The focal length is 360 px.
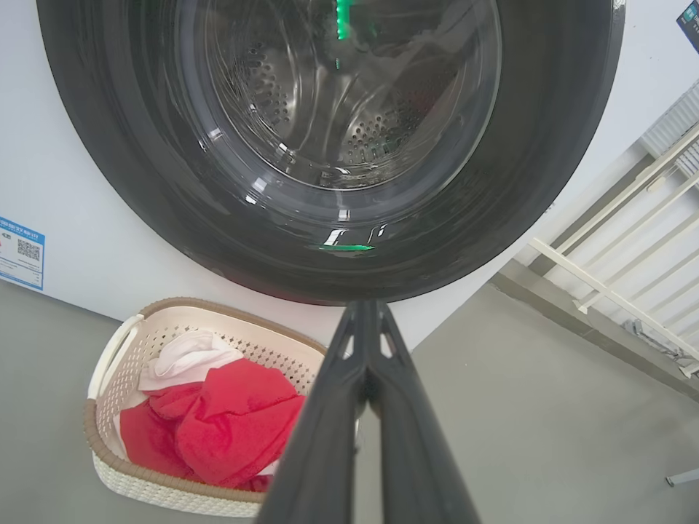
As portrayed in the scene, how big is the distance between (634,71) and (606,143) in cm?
7.0

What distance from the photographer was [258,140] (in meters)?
0.418

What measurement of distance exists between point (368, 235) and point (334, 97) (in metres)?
0.157

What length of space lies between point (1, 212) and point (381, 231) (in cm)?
45.4

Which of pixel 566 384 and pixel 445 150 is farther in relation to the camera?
pixel 566 384

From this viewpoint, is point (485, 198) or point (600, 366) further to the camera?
point (600, 366)

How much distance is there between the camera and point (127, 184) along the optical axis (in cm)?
37.1

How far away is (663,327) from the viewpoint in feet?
6.128

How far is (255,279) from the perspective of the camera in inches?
17.28

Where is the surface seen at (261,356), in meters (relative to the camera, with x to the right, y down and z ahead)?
(-0.134, 0.148, 0.551)

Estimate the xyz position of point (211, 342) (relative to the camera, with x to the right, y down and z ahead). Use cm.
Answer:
(-19.7, 11.7, 51.4)

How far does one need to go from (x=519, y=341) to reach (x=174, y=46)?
52.64 inches

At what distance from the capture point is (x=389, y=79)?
372 millimetres

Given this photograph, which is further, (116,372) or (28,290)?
(28,290)

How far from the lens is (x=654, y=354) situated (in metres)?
1.923

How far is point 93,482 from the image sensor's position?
0.400 m

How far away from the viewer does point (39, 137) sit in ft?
1.229

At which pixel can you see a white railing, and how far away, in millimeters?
(694, 240), 1534 millimeters
